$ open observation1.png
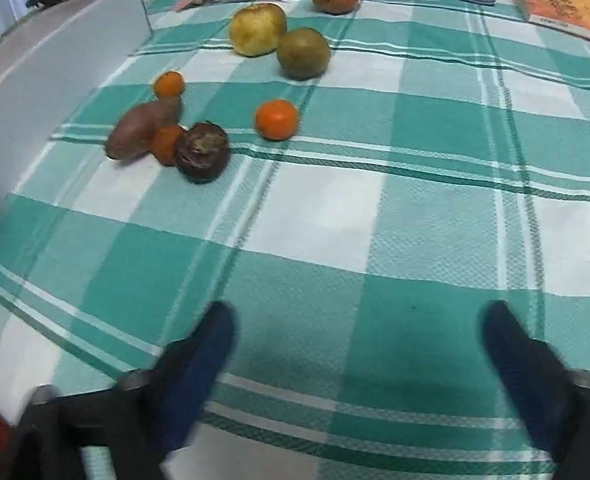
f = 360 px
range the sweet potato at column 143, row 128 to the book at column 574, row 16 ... 57.9 cm
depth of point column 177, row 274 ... 20.6 cm
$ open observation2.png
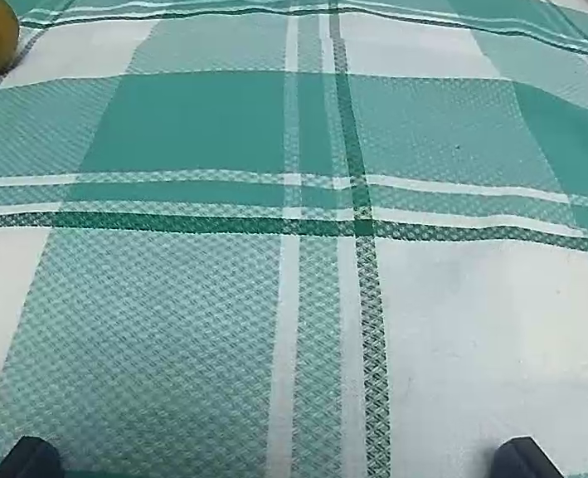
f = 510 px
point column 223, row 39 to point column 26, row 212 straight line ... 14.0 cm
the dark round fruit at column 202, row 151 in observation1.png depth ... 23.8 cm
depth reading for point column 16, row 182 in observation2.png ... 16.9 cm
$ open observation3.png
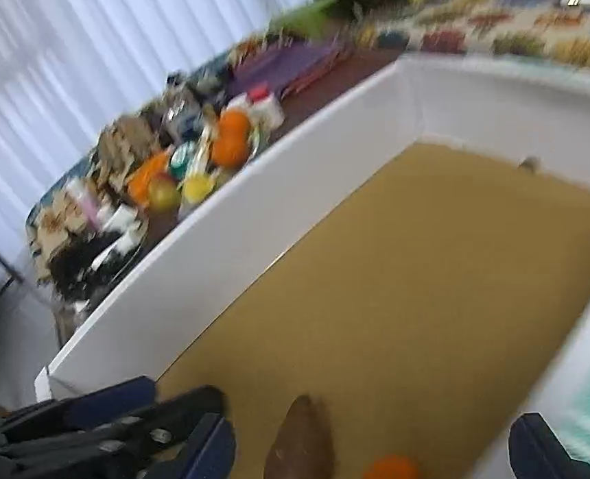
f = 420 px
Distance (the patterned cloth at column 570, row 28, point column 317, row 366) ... 96.0 cm
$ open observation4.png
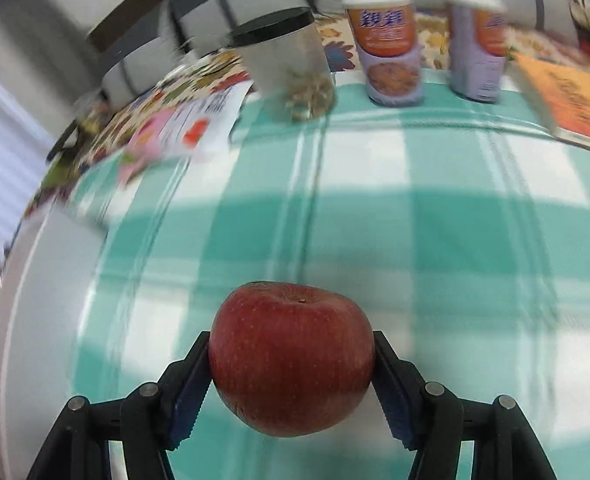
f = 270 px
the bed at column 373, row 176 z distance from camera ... 19.1 cm
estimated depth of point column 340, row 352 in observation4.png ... 7.8 cm
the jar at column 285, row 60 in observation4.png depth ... 20.2 cm
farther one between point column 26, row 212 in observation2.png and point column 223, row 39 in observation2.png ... Point column 223, row 39 in observation2.png
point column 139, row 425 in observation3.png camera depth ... 13.3 cm
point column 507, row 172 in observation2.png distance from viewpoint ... 17.8 cm
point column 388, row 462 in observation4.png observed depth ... 9.7 cm
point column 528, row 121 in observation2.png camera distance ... 20.3 cm
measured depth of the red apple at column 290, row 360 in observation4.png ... 7.4 cm
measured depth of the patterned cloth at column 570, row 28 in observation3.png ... 74.5 cm
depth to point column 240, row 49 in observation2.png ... 23.7 cm
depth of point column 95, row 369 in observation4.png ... 19.8 cm
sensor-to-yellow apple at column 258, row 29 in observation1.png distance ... 32.1 cm
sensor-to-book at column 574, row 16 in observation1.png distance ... 33.3 cm
